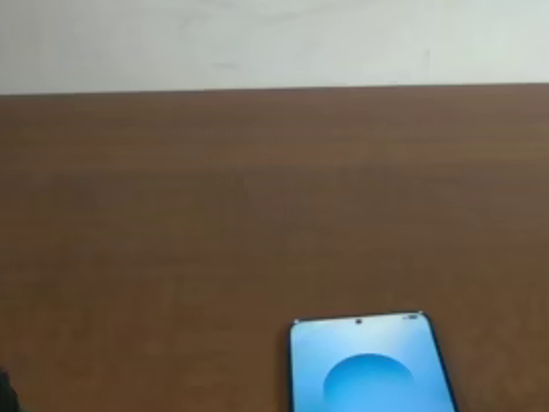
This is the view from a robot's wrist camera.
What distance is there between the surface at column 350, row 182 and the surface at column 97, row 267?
18.2 cm
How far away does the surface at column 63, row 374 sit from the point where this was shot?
33.7 cm
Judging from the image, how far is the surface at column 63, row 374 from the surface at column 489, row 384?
20.8 cm
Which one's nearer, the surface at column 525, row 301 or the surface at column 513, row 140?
The surface at column 525, row 301
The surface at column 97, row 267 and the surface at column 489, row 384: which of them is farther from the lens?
The surface at column 97, row 267
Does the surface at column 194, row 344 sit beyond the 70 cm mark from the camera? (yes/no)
No
